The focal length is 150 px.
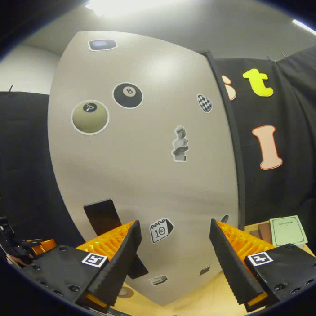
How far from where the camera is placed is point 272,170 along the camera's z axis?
2.108 feet

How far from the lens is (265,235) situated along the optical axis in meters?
0.447

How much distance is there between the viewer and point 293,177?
0.586 m

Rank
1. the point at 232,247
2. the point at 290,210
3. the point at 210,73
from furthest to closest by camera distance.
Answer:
the point at 290,210 > the point at 210,73 > the point at 232,247

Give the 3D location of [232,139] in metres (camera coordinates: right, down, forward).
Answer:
(0.181, -0.055, 0.316)

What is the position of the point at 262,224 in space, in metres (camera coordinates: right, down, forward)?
(0.553, 0.407, 0.539)

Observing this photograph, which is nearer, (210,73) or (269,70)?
(210,73)

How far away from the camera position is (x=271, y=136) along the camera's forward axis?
64.5 centimetres

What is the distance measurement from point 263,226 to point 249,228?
3.96 inches

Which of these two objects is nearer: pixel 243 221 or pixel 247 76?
pixel 243 221

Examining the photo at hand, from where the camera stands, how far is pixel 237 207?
12.71 inches

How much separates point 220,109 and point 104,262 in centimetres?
36.5

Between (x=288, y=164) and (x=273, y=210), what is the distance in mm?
343

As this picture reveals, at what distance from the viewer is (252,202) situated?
0.671 meters

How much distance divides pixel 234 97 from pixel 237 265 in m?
0.913

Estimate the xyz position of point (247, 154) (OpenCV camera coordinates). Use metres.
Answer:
(0.493, -0.027, 0.689)

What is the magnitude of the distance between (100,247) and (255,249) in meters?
0.117

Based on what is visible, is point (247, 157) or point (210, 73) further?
point (247, 157)

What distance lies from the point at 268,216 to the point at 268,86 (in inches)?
38.49

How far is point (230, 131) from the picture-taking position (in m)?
0.314

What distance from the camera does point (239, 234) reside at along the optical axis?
9.3 cm

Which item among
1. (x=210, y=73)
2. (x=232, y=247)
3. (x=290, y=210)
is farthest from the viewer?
(x=290, y=210)

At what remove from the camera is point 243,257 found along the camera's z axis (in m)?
0.061
